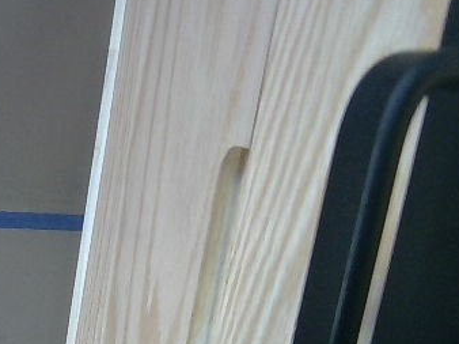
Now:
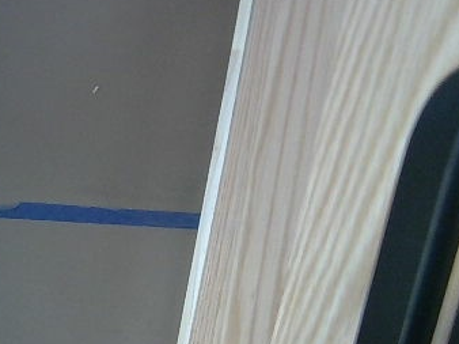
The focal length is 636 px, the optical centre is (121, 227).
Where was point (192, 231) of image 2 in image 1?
[74, 233]
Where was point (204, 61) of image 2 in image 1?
[80, 61]
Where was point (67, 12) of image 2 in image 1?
out of view
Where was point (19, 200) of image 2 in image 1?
out of view
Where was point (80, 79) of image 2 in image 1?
out of view
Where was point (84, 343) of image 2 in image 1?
out of view
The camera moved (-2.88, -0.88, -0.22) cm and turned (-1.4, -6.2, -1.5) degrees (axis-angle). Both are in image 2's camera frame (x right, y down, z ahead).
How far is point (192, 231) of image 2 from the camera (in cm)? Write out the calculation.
In image 1: (74, 233)
Lens distortion: small
Corrected for the turn = (74, 233) rotated by (1.4, 6.2, 1.5) degrees = (143, 217)
Shift in x = 143 − 192 = -49 px
Pixels from centre = 143 − 121 = 22 px
Depth = (focal length × move right − pixels from centre × move ahead) / shift = (636 × (-2.88) − 22 × (-0.22)) / (-49) = (-1831.68 − (-4.84)) / (-49) = -1826.84 / (-49) = 37.3 cm
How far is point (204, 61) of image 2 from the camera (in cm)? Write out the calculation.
In image 1: (80, 61)
Lens distortion: small
Corrected for the turn = (80, 61) rotated by (1.4, 6.2, 1.5) degrees = (153, 44)
Shift in x = 153 − 204 = -51 px
Pixels from centre = 153 − 121 = 32 px
Depth = (focal length × move right − pixels from centre × move ahead) / shift = (636 × (-2.88) − 32 × (-0.22)) / (-51) = (-1831.68 − (-7.04)) / (-51) = -1824.64 / (-51) = 35.8 cm
